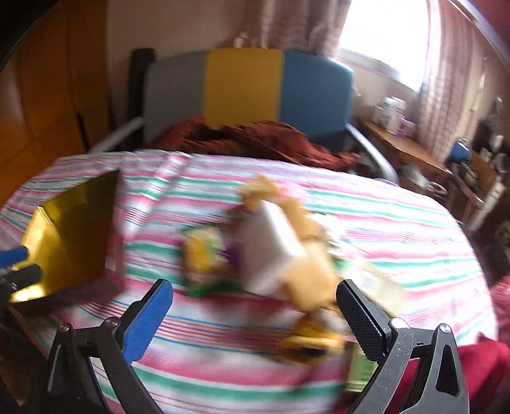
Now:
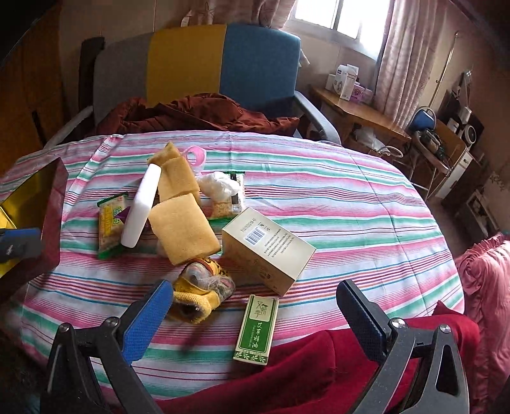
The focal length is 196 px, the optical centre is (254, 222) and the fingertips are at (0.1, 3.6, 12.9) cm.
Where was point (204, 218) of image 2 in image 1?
[329, 265]
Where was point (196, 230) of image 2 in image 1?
[326, 277]
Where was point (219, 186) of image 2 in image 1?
[322, 228]
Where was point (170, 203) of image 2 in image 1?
[302, 249]
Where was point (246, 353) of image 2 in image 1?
[357, 384]
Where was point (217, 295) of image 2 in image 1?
[340, 338]
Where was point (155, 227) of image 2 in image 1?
[291, 272]
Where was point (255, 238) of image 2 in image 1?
[370, 283]
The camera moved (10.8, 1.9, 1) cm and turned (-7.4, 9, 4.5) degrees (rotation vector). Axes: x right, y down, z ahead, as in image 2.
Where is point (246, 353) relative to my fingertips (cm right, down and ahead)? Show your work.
In image 1: (357, 384)
Lens distortion: too large to triangulate
Estimated depth: about 15.2 cm
Right of the camera: about -0.7 cm
Down from the camera: about 12.1 cm
From the fingertips = (right, down, depth) - fingertips = (-0.7, 12.1, 15.2) - (0.1, 3.6, 12.9) = (-0.8, 8.5, 2.3) cm
Is that point where the fingertips would close? no
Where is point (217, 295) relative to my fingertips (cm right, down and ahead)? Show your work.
In image 1: (340, 338)
Lens distortion: too large to triangulate
Estimated depth: about 18.1 cm
Right of the camera: about -3.6 cm
Down from the camera: about 7.1 cm
From the fingertips = (right, down, depth) - fingertips = (-3.6, 7.1, 18.1) - (0.1, 3.6, 12.9) = (-3.7, 3.5, 5.2) cm
Is that point where the fingertips would close? no
